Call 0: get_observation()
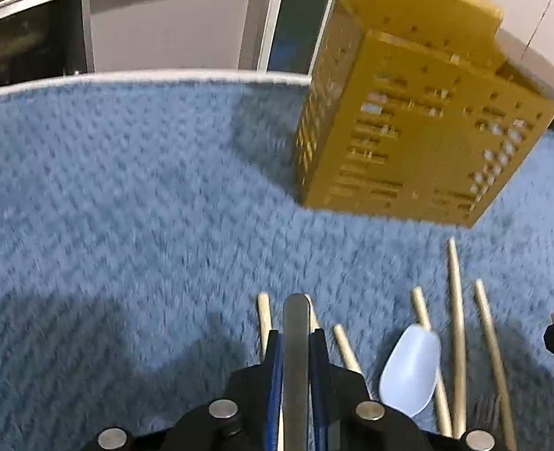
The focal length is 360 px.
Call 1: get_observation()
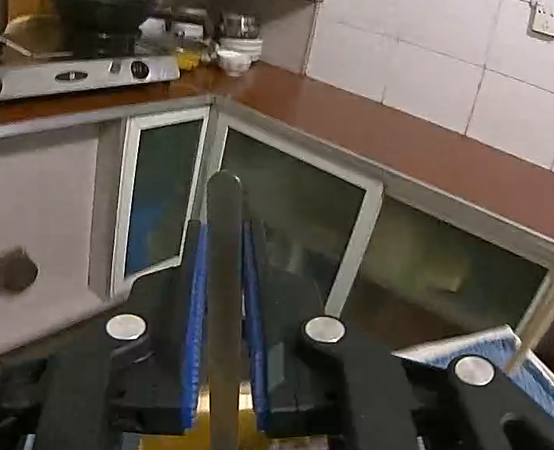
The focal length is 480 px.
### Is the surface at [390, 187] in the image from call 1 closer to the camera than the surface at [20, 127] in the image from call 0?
no

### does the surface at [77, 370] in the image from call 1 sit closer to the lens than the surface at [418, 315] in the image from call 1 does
yes

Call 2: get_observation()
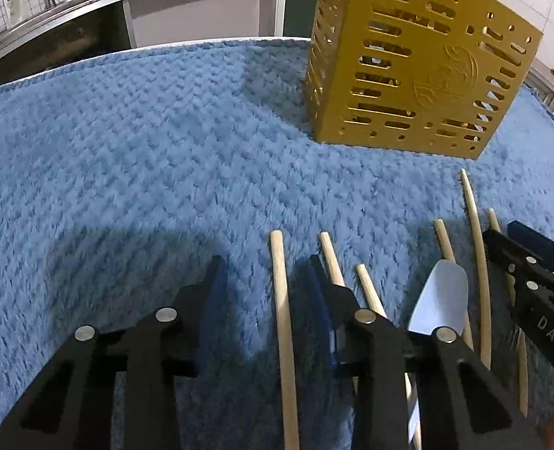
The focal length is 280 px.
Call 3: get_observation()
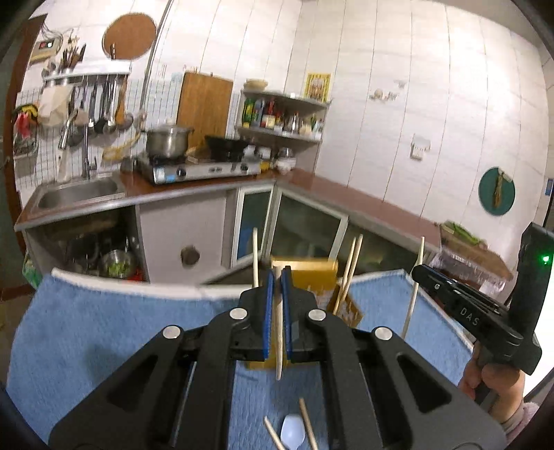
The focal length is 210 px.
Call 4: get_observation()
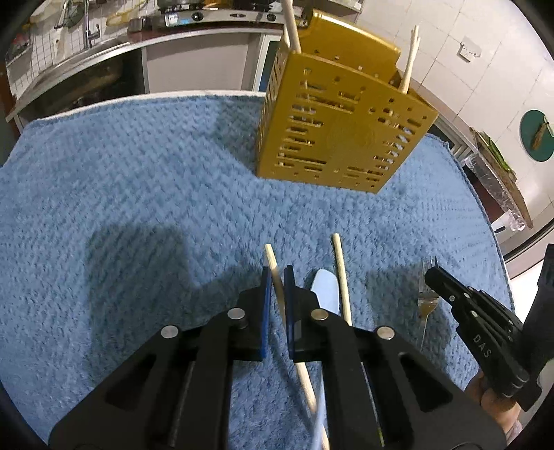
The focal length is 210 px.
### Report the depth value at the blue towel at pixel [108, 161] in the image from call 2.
15.1 centimeters

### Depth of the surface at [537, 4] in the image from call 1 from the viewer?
124.3 centimeters

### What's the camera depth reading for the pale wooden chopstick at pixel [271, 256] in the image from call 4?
16.2 centimeters

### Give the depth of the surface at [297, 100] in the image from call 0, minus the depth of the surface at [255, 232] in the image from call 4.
15.3 centimeters

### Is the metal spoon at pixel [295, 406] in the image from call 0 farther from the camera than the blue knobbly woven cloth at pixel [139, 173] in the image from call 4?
no

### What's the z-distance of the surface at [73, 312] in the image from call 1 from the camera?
133.1 centimeters

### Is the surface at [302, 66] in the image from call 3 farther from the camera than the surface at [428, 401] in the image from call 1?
yes

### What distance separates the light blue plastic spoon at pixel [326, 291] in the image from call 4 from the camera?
15.8 centimeters

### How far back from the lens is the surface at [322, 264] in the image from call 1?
132.1 centimeters

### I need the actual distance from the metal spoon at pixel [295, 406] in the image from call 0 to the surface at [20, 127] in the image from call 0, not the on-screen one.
31.0 centimeters

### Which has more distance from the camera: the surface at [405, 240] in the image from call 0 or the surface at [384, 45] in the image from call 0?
the surface at [405, 240] in the image from call 0

